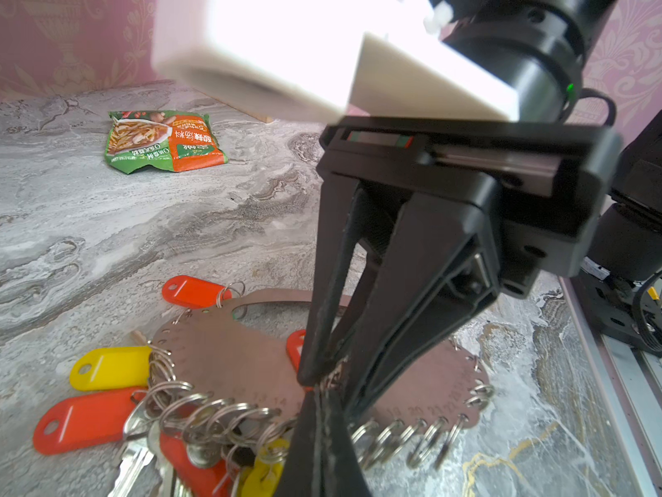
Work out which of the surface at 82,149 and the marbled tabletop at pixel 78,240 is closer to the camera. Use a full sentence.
In the depth comparison of the surface at 82,149 and the marbled tabletop at pixel 78,240, the closer one is the marbled tabletop at pixel 78,240.

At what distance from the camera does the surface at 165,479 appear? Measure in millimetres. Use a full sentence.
In this image, the depth of the surface at 165,479 is roughly 125 mm.

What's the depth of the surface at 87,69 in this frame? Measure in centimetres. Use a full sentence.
Measured from the camera, the surface at 87,69 is 45.4 cm away.

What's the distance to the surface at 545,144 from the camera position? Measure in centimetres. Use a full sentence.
Along the camera's viewing axis, the surface at 545,144 is 7.4 cm out.

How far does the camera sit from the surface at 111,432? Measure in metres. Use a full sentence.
In camera coordinates, the surface at 111,432 has a depth of 0.128 m.

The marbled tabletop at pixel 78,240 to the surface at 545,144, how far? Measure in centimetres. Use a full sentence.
Between the marbled tabletop at pixel 78,240 and the surface at 545,144, the distance is 29.0 cm.

